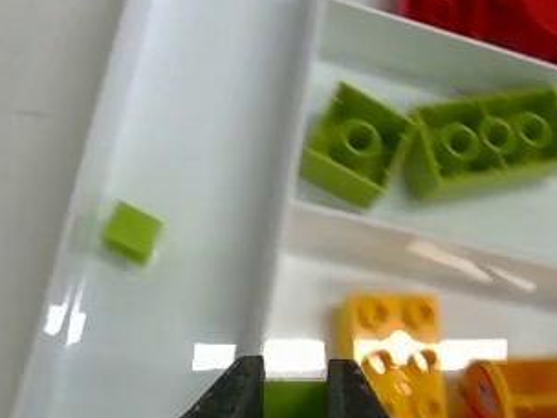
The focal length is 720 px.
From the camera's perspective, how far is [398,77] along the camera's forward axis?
29.2 centimetres

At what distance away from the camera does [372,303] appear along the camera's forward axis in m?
0.23

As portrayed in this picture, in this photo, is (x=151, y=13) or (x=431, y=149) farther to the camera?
(x=151, y=13)

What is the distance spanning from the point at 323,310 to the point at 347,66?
3.89 inches

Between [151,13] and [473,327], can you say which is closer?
[473,327]

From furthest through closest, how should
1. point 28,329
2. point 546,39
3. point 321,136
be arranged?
point 546,39, point 321,136, point 28,329

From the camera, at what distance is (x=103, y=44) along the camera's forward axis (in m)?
0.28

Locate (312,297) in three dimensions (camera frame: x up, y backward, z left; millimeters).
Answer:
(-32, -254, -12)

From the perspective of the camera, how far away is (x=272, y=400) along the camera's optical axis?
5.35 inches

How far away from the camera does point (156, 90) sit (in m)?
0.27

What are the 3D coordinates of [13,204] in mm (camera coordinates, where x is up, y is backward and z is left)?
(1, -251, 89)

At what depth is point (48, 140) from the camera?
0.26 meters

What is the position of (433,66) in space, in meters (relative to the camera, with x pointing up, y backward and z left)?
(0.055, -0.284, -0.061)

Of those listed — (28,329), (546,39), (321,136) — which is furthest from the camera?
(546,39)

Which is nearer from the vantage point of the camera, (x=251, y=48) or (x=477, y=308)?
(x=477, y=308)

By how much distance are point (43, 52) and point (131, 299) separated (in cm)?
9.8

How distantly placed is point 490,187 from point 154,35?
0.455 ft

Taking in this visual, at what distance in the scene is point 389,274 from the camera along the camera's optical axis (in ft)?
0.86

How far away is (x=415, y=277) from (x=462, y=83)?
0.271ft

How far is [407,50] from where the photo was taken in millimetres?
278

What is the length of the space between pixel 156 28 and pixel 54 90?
1.77 inches

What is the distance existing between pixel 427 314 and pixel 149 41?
0.473 feet

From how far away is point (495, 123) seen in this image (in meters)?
0.27
